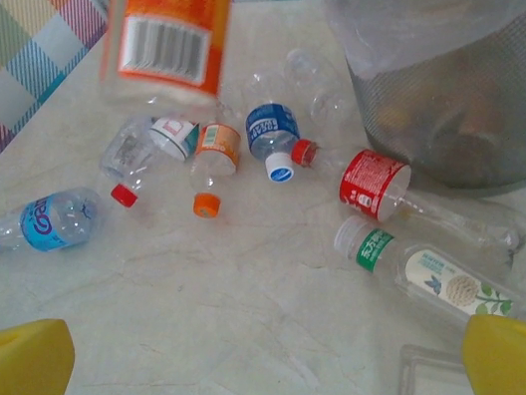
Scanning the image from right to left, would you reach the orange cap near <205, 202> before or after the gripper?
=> after
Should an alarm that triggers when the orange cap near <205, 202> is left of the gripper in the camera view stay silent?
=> no
